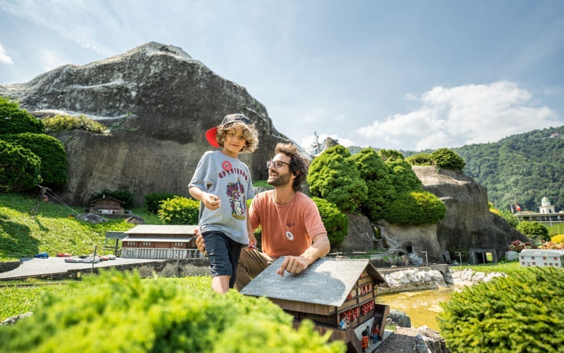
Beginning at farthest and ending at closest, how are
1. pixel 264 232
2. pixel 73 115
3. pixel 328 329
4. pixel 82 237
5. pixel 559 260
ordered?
pixel 73 115, pixel 82 237, pixel 559 260, pixel 264 232, pixel 328 329

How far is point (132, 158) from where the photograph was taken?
2373cm

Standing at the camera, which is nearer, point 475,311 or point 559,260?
point 475,311

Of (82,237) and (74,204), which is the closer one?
(82,237)

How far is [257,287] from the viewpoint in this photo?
2.69 metres

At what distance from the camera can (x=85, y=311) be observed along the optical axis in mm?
969

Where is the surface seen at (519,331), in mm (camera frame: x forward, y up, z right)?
(2359, -1296, 1991)

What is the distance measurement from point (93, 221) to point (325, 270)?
1883 cm

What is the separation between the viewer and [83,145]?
2152cm

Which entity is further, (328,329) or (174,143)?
(174,143)

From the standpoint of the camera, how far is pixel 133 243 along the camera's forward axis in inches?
559

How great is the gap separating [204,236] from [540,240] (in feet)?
133

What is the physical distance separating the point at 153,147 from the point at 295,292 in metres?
25.3

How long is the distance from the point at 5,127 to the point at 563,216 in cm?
9757

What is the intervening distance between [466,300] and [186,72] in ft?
97.3

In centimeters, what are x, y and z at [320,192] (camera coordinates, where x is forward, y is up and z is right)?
(2205, -123, 301)

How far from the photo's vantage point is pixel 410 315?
30.6 feet

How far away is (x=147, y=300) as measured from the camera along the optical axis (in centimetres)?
108

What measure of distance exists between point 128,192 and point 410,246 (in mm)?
22699

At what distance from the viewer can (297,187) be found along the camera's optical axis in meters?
3.82

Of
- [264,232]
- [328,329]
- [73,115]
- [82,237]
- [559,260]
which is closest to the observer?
[328,329]

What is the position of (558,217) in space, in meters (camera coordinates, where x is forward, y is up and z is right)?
(67.12, -9.72, 65.98)

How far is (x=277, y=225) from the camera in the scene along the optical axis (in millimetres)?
3725
